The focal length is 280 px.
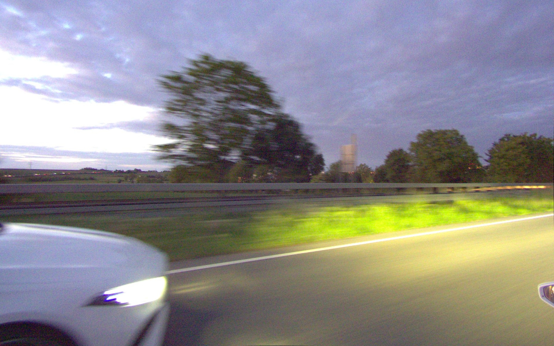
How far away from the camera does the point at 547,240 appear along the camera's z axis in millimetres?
6879

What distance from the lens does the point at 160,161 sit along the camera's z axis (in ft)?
64.6

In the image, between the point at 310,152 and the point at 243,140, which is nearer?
the point at 243,140

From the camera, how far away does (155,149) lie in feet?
67.2

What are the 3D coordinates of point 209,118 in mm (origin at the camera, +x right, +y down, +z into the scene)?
(-6178, -4824, 25401)

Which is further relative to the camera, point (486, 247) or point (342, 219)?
point (342, 219)

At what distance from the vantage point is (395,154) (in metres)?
56.0

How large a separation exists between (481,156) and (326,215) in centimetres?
5103

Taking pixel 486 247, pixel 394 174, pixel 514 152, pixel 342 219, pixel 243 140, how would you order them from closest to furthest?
pixel 486 247 → pixel 342 219 → pixel 243 140 → pixel 514 152 → pixel 394 174

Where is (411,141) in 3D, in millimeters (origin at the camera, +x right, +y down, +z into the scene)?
(24496, -6025, 52760)

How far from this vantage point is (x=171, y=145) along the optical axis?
19659mm

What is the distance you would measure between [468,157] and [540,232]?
43119 mm

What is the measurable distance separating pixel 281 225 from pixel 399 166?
171 feet

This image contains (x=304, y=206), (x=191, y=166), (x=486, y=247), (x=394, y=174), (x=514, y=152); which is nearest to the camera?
(x=486, y=247)

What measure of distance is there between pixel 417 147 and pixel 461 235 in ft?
156

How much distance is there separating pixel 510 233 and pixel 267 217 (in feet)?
21.2

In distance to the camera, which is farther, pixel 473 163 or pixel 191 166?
pixel 473 163

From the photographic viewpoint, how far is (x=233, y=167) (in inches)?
923

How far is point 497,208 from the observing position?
1140cm

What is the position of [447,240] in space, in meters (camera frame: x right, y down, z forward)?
(3.89, 1.46, 6.56)

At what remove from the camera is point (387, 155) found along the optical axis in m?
57.5

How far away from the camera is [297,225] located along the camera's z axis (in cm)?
772

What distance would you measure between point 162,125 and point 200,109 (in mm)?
3162
